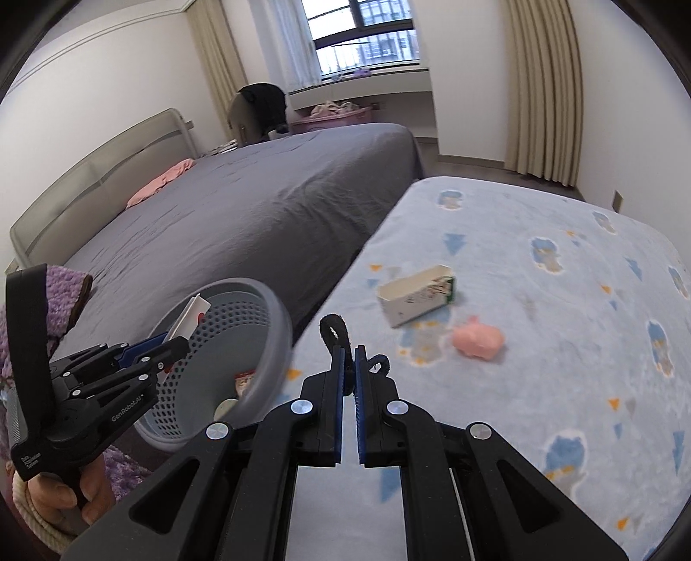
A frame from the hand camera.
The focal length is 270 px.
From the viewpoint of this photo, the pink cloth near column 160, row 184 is 153 centimetres away.
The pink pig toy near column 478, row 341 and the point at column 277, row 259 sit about 45 centimetres from each other.
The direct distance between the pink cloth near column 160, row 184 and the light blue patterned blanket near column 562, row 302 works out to 229 centimetres.
